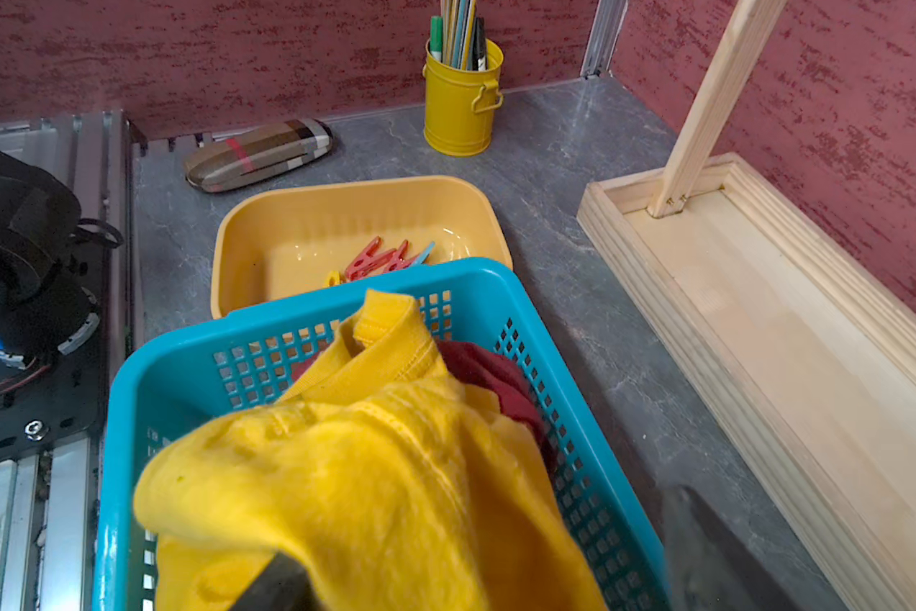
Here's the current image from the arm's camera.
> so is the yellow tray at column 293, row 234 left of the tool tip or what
yes
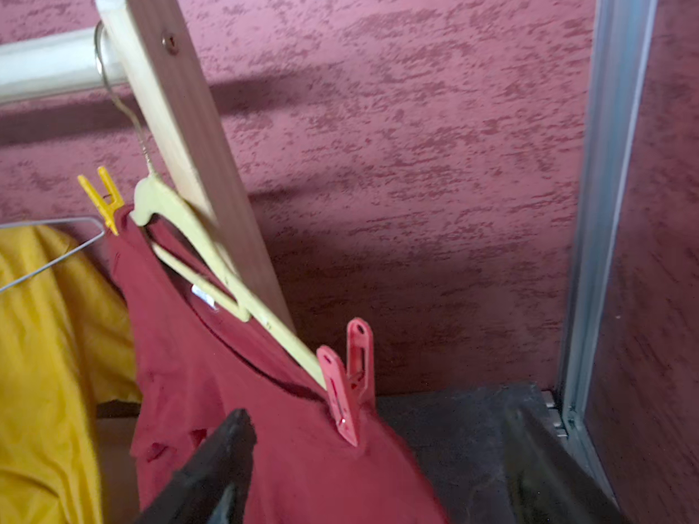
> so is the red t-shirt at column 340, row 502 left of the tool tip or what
yes
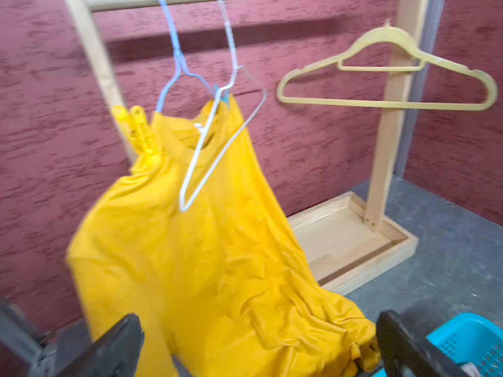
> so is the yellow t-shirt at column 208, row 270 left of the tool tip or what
yes
